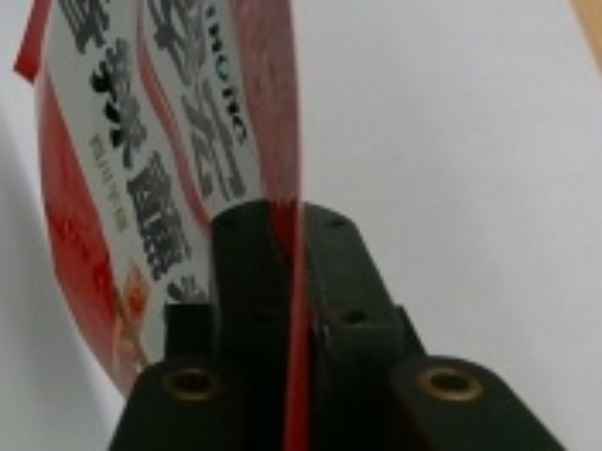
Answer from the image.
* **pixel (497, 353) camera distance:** 39.1 cm
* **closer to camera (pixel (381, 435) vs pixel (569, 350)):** Pixel (381, 435)
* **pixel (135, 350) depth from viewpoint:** 19.4 cm
